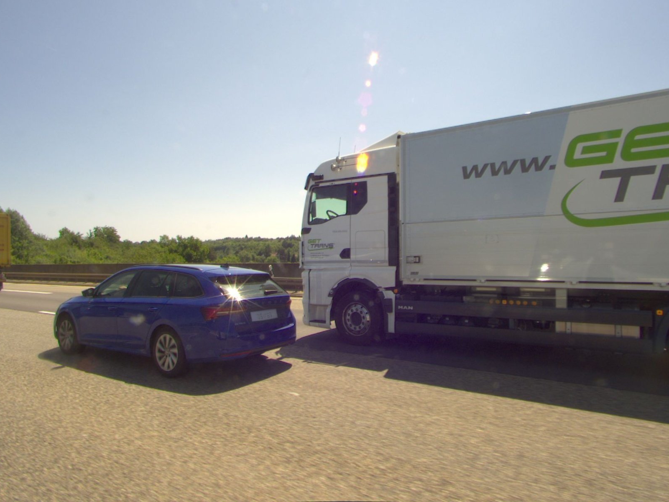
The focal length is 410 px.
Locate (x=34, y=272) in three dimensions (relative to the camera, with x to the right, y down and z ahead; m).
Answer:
(-23.76, 1.67, 32.93)

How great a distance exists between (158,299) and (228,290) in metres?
1.15

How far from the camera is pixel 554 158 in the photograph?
5.83 metres

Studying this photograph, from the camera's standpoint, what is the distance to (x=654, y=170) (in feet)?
17.1

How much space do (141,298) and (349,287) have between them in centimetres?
370

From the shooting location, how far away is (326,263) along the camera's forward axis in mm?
7946

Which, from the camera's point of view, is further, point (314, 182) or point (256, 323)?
point (314, 182)

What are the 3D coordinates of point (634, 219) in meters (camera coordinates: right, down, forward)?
(3.92, -0.39, 5.29)

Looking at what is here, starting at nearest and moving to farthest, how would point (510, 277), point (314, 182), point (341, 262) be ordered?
point (510, 277), point (341, 262), point (314, 182)

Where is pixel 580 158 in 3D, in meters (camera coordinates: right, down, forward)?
(3.43, -1.23, 5.68)

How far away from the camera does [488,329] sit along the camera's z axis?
22.6 ft

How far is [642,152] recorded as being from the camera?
529 cm

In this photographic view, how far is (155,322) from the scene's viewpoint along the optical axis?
219 inches

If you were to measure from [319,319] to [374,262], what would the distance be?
1729 millimetres

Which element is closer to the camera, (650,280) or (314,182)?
(650,280)

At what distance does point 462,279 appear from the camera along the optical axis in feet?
21.1

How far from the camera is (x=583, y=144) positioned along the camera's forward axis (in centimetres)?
566

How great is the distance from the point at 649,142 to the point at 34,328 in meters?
12.3

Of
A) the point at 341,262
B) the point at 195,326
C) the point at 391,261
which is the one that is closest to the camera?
the point at 195,326

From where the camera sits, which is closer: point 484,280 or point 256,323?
point 256,323

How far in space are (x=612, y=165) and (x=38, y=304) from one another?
57.8 feet

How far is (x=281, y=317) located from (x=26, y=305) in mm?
13939

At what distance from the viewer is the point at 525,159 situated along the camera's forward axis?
19.6ft
